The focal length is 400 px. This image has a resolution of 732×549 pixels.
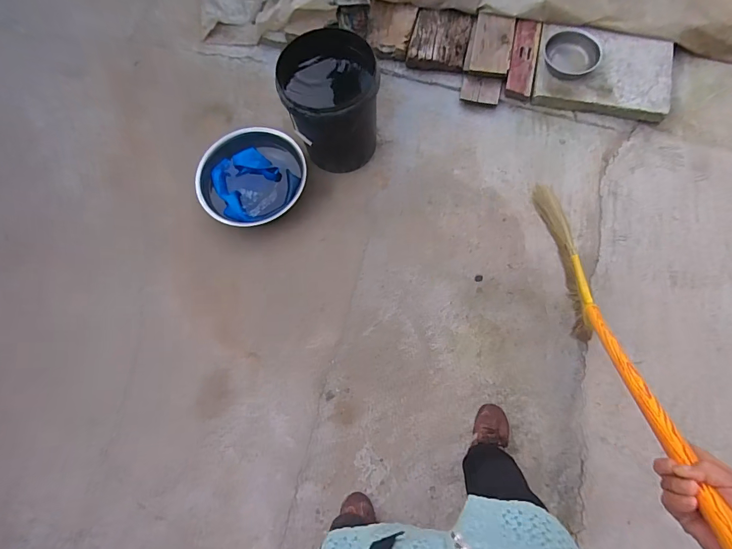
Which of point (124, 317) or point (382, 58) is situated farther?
point (382, 58)

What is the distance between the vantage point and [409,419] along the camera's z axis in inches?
45.82

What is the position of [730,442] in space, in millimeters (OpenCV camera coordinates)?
(1048, 484, 1142)

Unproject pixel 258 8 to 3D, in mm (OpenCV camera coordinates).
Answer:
(-421, -1044, 1559)

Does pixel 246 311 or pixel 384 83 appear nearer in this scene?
pixel 246 311

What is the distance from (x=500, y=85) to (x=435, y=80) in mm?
235

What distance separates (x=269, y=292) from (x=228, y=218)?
274 mm

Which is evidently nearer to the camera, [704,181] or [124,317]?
[124,317]

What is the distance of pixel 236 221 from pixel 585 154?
1.241 metres

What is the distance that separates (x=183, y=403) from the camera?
115.8 cm

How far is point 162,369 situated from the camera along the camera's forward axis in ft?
3.882

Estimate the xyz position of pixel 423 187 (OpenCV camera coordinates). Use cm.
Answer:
(19.7, -29.8, 137.0)

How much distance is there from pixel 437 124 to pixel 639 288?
2.850ft

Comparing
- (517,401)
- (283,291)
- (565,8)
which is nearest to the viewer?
(517,401)

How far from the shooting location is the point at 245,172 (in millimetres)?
1317

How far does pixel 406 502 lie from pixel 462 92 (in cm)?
137.0

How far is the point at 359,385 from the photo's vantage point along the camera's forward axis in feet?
3.911

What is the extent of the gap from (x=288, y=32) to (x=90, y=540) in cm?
171.6

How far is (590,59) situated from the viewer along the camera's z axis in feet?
4.673

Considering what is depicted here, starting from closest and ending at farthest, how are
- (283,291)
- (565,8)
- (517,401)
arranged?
(517,401)
(283,291)
(565,8)

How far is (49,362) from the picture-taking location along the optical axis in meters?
1.177

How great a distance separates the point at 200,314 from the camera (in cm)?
124.5

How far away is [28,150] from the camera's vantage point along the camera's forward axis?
1.298m
